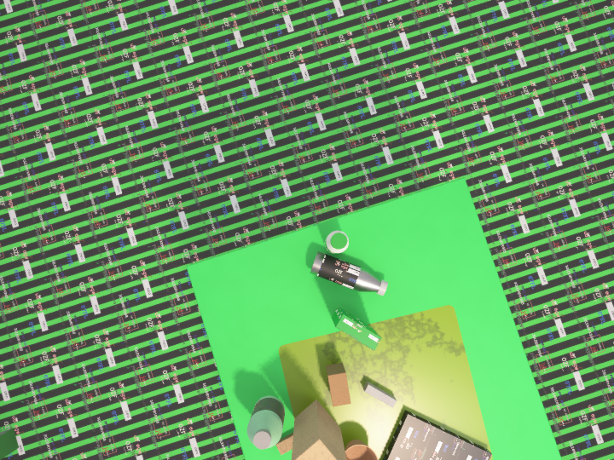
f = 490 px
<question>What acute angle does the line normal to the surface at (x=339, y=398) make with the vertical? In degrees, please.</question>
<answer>0 deg</answer>
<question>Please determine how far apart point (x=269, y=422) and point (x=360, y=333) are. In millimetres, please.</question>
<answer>226 mm</answer>
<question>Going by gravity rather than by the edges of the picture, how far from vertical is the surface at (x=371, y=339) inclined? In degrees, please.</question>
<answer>89 deg</answer>
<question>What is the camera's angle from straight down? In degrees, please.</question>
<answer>4 deg</answer>
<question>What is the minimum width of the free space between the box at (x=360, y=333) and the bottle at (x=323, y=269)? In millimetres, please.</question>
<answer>43 mm</answer>
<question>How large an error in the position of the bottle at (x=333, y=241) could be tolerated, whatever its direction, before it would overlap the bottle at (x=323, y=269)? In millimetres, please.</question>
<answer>6 mm</answer>
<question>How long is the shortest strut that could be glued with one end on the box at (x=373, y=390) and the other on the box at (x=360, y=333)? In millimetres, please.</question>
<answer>86 mm</answer>
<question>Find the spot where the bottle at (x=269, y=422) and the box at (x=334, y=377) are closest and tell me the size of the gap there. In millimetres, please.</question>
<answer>97 mm</answer>
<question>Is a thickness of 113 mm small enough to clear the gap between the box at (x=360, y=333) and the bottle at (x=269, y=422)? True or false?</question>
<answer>true</answer>
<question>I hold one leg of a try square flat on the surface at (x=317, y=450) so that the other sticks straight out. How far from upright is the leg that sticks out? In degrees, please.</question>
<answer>0 deg</answer>
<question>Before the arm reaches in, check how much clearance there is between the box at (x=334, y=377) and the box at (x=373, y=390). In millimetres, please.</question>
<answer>32 mm</answer>
